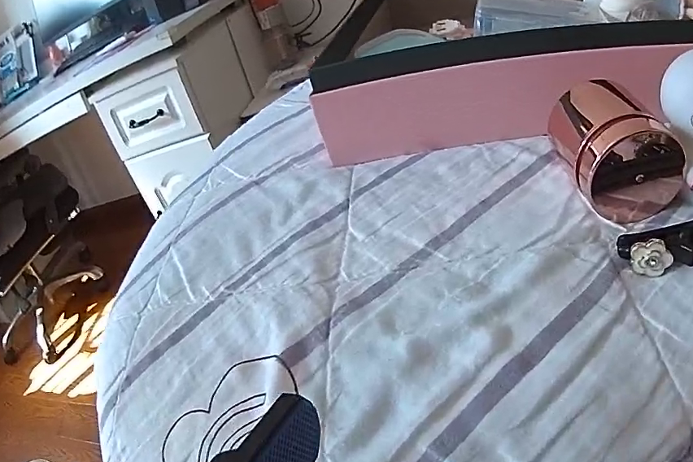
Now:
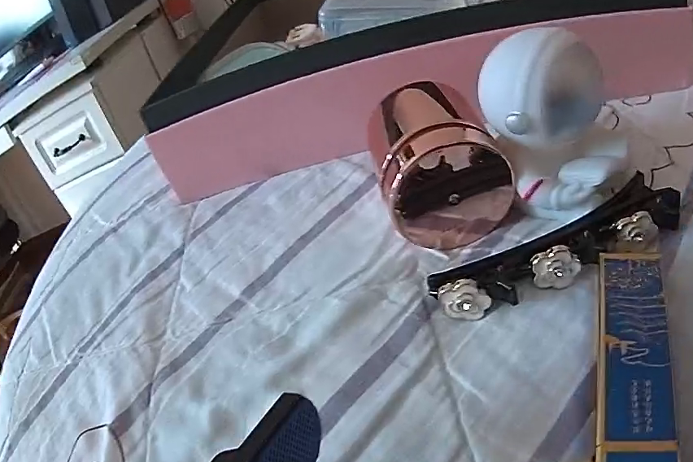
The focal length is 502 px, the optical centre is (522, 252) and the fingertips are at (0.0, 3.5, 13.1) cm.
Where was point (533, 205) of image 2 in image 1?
out of view
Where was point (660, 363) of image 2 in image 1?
out of view
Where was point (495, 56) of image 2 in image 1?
[678, 65]
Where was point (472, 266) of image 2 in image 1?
[656, 232]
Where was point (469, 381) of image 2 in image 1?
[662, 323]
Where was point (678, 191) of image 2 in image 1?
out of view
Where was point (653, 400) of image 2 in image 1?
out of view
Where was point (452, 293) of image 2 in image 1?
[644, 250]
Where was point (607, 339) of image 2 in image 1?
out of view
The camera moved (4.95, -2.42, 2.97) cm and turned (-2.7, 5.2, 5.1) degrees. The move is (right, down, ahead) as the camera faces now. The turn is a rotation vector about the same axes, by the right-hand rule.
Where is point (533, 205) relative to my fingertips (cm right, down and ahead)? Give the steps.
Match in image 1: out of view, so can't triangulate
Estimated depth ≈ 18.0 cm
Right of the camera = (x - centre x) × depth / focal length = (533 - 522) × 18.0 / 502 = 0.4 cm
Down from the camera = (y - centre y) × depth / focal length = (205 - 252) × 18.0 / 502 = -1.7 cm
Offset = (right, down, depth) - fingertips = (0.4, -1.7, 18.0) - (0.0, 3.5, 13.1) = (0.4, -5.2, 4.9) cm
Would the fingertips close on that exact spot? no
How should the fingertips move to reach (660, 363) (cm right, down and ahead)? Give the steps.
Match in image 1: out of view, so can't triangulate
Estimated depth ≈ 12.4 cm
Right of the camera ≈ 3.6 cm
Down from the camera ≈ 2.9 cm
Offset = (right, down, depth) - fingertips = (3.6, 2.9, 12.4) - (0.0, 3.5, 13.1) = (3.6, -0.6, -0.7) cm
Would the fingertips close on that exact spot? maybe
